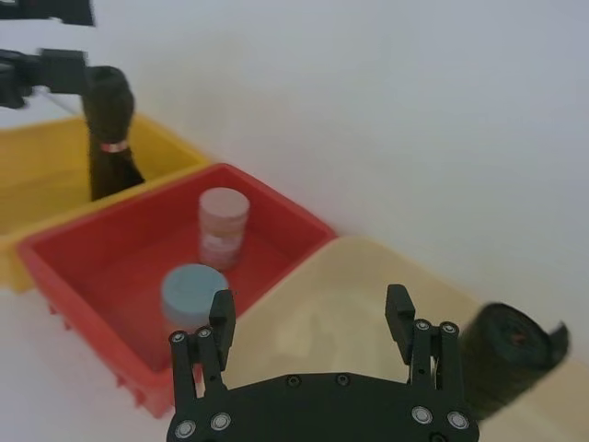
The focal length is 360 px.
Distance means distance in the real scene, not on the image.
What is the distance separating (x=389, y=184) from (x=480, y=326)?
0.577ft

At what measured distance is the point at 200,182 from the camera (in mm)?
422

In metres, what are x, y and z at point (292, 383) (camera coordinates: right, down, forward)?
(-0.001, 0.049, 0.109)

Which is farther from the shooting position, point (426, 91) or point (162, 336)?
point (162, 336)

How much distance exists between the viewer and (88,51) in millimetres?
514

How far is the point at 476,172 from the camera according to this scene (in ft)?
0.981

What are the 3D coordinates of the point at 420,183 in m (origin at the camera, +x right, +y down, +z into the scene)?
(0.115, -0.034, 0.335)

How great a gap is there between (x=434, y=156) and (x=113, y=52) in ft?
1.457

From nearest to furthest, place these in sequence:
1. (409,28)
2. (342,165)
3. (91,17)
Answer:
(91,17), (409,28), (342,165)

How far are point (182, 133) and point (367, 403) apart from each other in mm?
453

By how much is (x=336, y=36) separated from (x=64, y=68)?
23.0 centimetres

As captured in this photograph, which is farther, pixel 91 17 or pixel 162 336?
pixel 162 336

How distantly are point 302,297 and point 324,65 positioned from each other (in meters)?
0.228

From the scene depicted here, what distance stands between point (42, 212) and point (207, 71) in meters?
0.248

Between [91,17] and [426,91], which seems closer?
[91,17]

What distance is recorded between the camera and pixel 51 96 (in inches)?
23.10

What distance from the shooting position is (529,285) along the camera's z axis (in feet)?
1.019

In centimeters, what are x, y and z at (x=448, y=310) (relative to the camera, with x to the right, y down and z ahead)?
(15.4, 9.1, 36.3)

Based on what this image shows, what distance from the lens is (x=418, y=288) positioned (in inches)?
14.72

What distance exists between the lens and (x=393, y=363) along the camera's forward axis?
0.364 metres

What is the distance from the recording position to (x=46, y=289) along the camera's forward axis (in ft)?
0.871

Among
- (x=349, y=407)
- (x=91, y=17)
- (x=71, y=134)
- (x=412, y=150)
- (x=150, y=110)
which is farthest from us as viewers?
(x=150, y=110)

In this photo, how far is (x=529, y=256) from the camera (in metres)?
0.300
